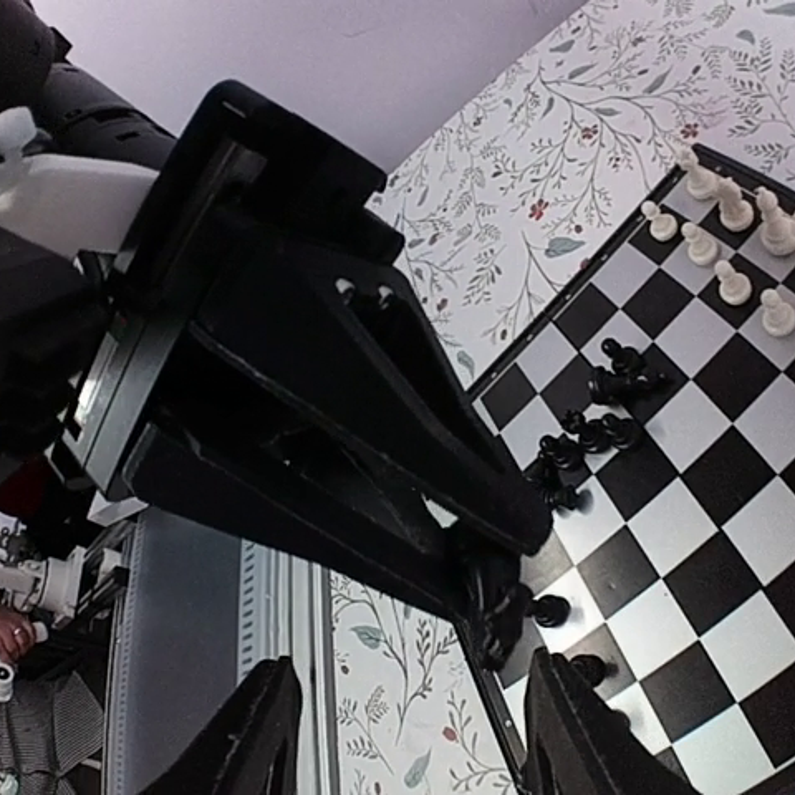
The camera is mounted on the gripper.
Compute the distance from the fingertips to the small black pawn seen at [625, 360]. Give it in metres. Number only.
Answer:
0.208
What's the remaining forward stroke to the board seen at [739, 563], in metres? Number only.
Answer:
0.079
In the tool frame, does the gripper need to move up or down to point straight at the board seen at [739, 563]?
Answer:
down
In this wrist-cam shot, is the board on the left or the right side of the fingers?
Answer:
right
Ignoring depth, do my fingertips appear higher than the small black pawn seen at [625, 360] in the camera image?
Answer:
no
